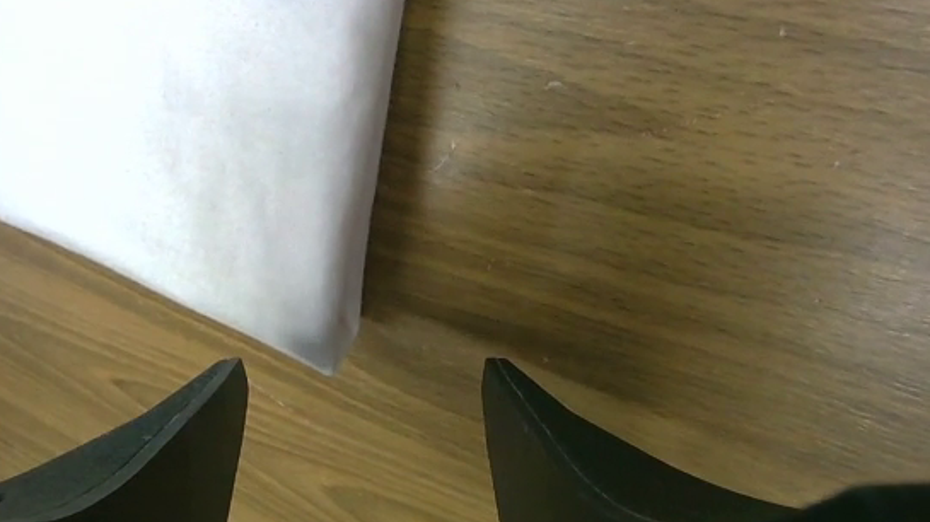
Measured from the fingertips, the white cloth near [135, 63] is 86 millimeters away.
